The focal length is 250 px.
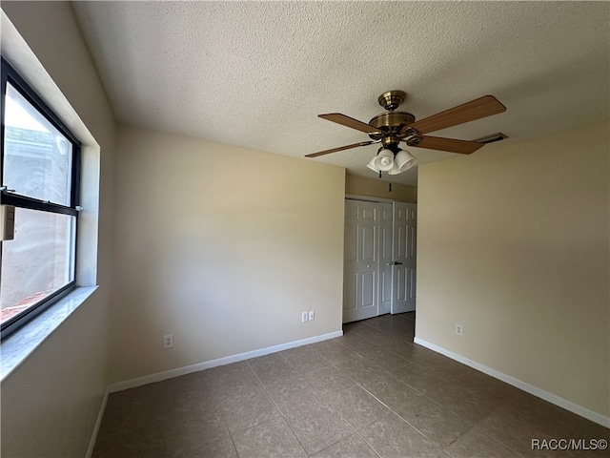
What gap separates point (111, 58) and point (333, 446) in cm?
262

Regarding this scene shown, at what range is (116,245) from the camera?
2113 millimetres

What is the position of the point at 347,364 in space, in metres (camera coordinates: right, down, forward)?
(0.44, 1.42, 2.61)

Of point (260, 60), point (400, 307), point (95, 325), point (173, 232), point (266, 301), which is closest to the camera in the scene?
point (260, 60)

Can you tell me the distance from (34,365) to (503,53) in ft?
7.63

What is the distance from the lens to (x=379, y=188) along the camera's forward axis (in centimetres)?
405

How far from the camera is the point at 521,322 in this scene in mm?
2293

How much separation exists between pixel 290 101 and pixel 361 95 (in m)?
0.49

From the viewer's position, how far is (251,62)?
1.35 meters

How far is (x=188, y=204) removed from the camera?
240 cm

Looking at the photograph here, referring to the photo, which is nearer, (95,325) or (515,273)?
(95,325)

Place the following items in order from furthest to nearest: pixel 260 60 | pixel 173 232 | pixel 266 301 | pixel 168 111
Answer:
pixel 266 301
pixel 173 232
pixel 168 111
pixel 260 60

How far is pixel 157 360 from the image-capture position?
229cm

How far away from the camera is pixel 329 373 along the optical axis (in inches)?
96.5

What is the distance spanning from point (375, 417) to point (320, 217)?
2.07 meters

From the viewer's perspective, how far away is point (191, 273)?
2.42 m

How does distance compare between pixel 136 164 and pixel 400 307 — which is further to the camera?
pixel 400 307

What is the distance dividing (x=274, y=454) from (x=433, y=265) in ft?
8.15

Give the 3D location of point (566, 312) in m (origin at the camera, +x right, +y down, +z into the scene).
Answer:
(2.14, 0.68, 2.04)

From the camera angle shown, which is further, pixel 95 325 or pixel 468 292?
pixel 468 292

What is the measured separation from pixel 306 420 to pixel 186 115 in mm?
2490

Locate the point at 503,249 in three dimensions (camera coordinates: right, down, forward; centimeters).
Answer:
(192, 20, 242)

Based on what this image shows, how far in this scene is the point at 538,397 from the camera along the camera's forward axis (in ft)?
7.07
